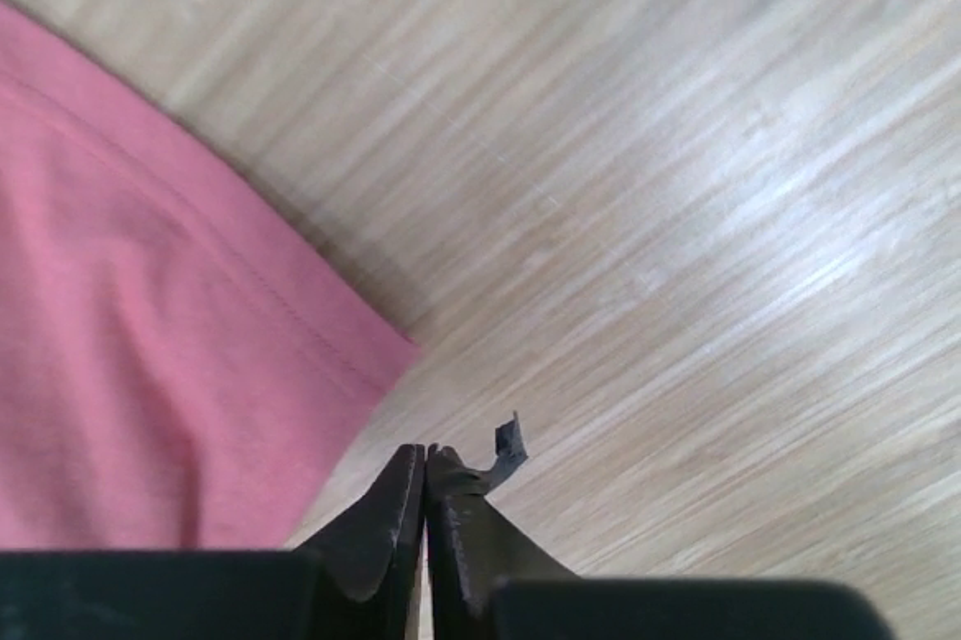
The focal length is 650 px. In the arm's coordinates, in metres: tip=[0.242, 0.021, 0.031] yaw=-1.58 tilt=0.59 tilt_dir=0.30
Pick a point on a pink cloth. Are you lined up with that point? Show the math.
Pink cloth: pixel (143, 369)
Where the gripper would land: (446, 426)
Offset right in the image: about -0.078 m
Offset up in the image: about 0.016 m
Image right, in the arm's axes = (cos(yaw), sin(yaw)) = (cos(-1.58), sin(-1.58)) = (-0.009, -1.000)
Image up, in the arm's axes = (-sin(yaw), cos(yaw)) = (1.000, -0.009)
Move = offset right * image right + offset up * image up = -0.078 * (-0.009, -1.000) + 0.016 * (1.000, -0.009) = (0.017, 0.078) m
Target = tip + move = (0.242, 0.021) + (0.017, 0.078) = (0.259, 0.099) m
Length of the move = sqrt(0.017^2 + 0.078^2) = 0.080 m
Lined up (within 0.02 m)? 0.080 >= 0.02, so no
